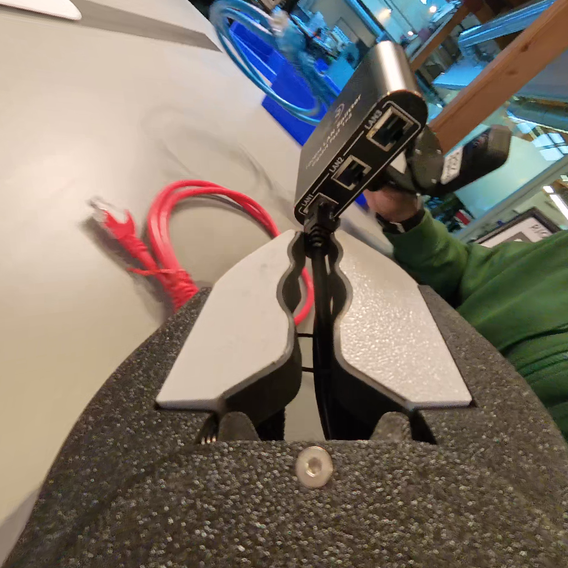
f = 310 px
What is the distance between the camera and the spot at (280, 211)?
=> 13.6 inches
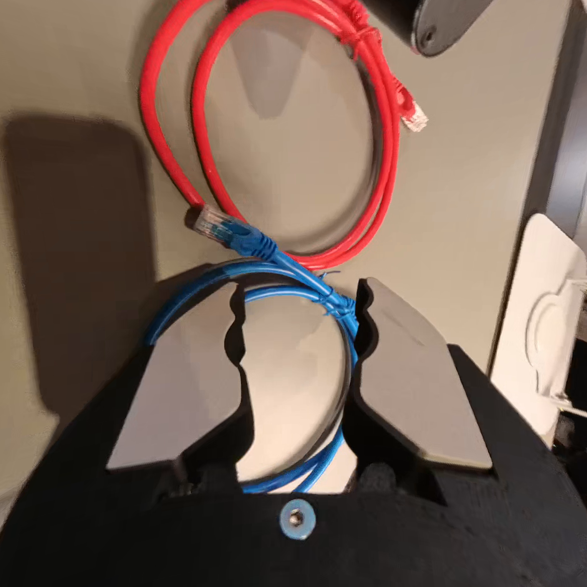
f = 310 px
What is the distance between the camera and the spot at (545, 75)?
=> 12.1 inches
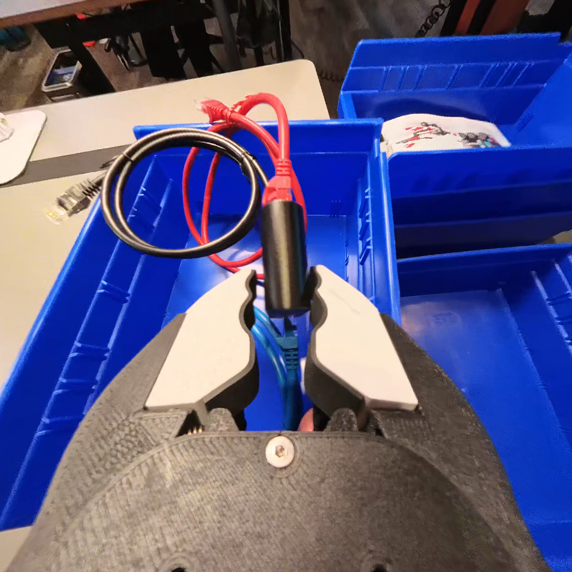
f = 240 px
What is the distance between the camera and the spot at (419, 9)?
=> 81.1 inches
